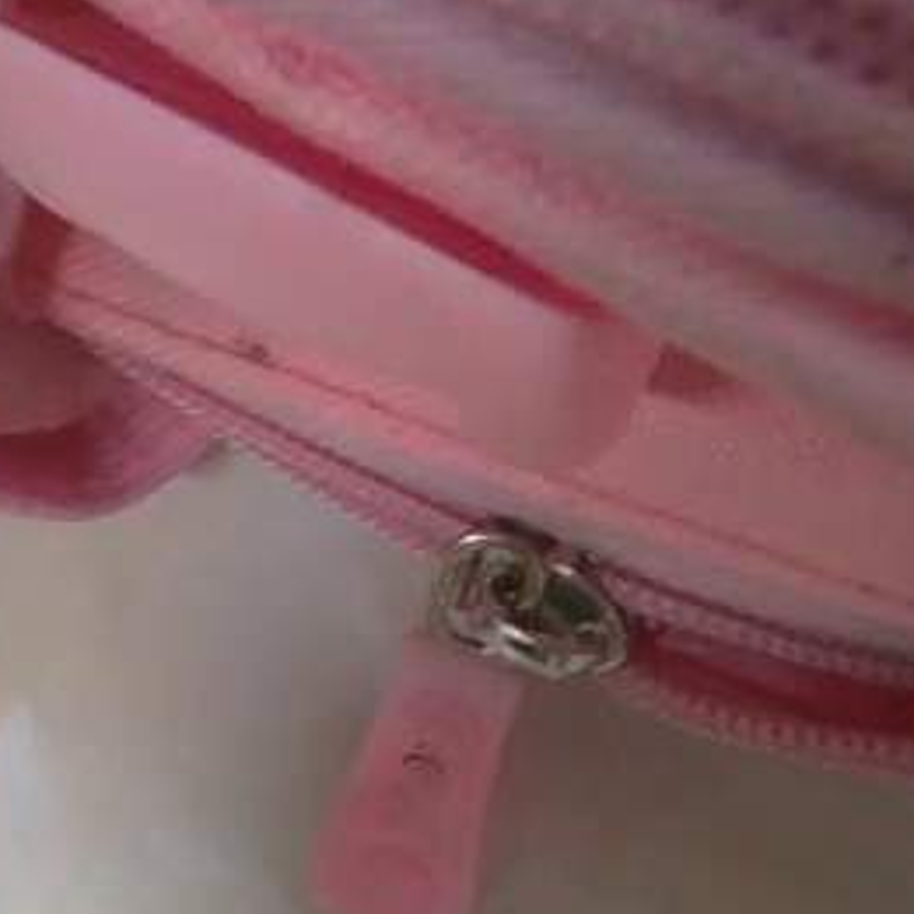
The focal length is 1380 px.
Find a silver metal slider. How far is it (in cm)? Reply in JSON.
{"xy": [530, 600], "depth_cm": 9.6}
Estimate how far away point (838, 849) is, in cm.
11.4
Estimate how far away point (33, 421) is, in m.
0.106
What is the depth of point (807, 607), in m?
0.087
